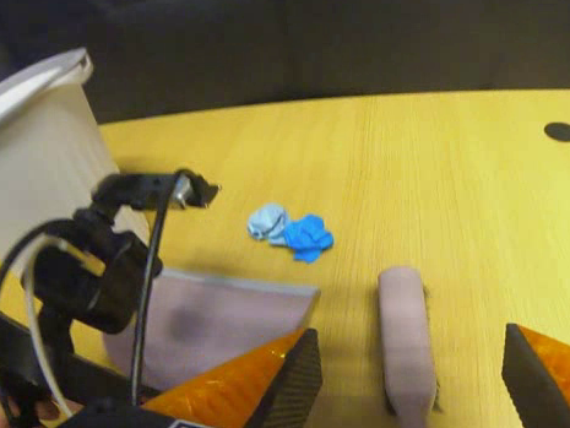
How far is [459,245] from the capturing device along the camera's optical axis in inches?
13.02

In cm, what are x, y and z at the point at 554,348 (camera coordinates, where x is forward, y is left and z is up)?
(10.5, -8.8, -5.7)

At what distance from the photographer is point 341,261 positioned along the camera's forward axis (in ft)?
1.160

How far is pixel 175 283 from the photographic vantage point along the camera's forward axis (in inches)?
14.61

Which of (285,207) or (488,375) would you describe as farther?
(285,207)

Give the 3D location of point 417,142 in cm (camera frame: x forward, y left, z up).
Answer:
(47.2, -16.7, 10.3)

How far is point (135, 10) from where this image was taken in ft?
1.798

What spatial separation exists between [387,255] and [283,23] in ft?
1.357

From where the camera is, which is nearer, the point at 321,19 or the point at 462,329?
the point at 462,329

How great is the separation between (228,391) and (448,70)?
22.46 inches

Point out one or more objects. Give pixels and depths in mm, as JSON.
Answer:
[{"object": "yellow wooden desktop", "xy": [548, 243], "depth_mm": 301}, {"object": "small broom", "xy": [407, 367], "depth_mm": 213}]

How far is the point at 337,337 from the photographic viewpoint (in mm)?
295

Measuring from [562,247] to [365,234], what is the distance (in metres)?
0.190

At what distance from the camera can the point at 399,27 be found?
1.578 ft

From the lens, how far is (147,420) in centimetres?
8.6

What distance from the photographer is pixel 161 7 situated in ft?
1.765

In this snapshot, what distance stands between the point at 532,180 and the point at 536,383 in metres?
0.352

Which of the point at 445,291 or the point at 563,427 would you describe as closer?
the point at 563,427
